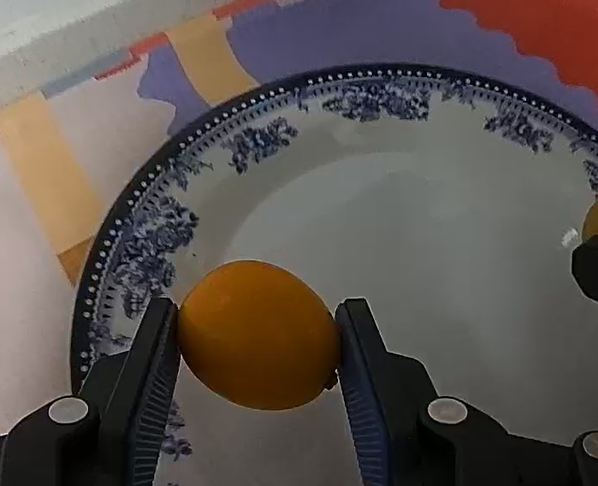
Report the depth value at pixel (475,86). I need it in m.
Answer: Around 0.208 m.
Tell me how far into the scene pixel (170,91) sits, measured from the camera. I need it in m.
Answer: 0.217 m or so.
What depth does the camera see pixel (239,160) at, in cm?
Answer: Approximately 18.8 cm.
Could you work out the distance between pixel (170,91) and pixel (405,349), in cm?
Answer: The distance is about 14.5 cm.
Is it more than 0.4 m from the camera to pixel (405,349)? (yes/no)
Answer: no
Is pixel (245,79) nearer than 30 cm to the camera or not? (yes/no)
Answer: yes
